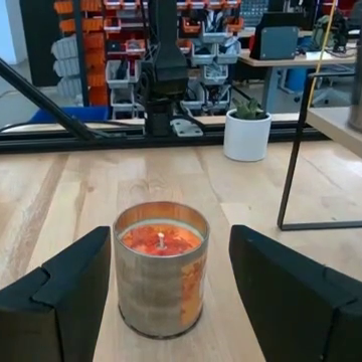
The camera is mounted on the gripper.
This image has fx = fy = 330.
Tell me how much farther the gripper must advance to line up with the orange candle jar at pixel (160, 266).
[A] 0.096 m [B] 0.154 m [C] 0.060 m
A

In the gripper's own coordinates, how far up or down is the orange candle jar at pixel (160, 266) from its approach axis?
[A] up: 0.078 m [B] down: 0.078 m
B

